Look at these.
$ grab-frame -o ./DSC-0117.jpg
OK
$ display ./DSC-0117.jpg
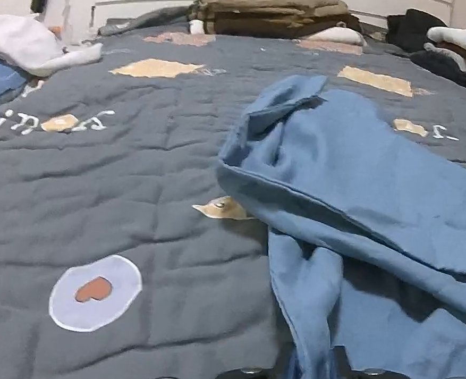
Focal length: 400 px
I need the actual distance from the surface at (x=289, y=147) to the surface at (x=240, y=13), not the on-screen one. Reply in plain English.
Close to 120.9 centimeters.
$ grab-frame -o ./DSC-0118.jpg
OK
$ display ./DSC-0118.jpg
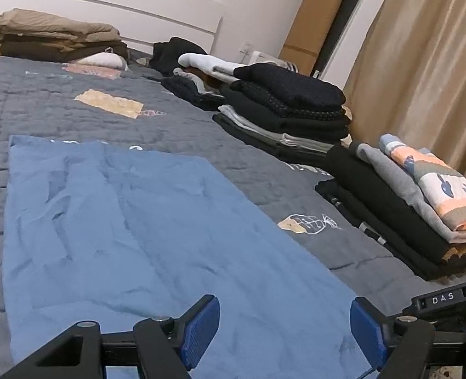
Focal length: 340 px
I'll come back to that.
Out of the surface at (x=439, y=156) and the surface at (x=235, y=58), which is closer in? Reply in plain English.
It's the surface at (x=439, y=156).
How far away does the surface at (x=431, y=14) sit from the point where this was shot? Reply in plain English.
Roughly 138.7 centimeters from the viewpoint.
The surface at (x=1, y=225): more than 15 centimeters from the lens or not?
yep
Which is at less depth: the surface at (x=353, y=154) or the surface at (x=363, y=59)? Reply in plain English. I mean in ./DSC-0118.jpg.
It's the surface at (x=353, y=154).
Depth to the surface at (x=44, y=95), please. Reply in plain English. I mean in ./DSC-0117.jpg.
Looks like 66.5 centimeters.
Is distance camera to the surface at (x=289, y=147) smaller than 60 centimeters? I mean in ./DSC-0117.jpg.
yep
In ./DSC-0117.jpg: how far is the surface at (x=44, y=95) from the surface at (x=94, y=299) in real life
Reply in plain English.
Looks like 55.7 centimeters.
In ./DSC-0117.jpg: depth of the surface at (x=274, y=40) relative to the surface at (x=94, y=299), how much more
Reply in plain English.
The surface at (x=274, y=40) is farther by 108.8 centimeters.
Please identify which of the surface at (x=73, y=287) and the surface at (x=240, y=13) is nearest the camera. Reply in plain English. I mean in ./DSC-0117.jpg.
The surface at (x=73, y=287) is nearer.
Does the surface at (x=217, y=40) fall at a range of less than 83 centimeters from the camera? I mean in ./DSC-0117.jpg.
nope
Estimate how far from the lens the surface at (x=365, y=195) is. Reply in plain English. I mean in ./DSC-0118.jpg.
62.6 centimeters or so.
